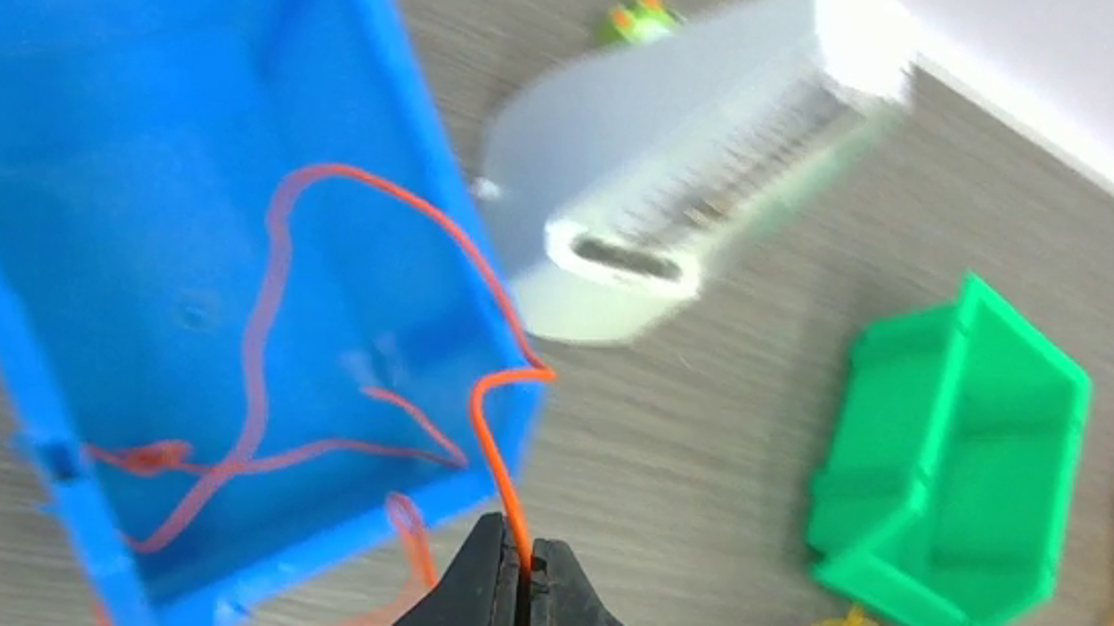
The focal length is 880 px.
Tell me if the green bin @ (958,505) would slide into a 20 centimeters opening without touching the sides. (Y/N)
Y
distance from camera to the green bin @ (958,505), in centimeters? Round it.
55 centimeters
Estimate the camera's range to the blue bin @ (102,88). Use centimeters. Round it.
34 centimeters
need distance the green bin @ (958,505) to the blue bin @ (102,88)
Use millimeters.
510 millimeters
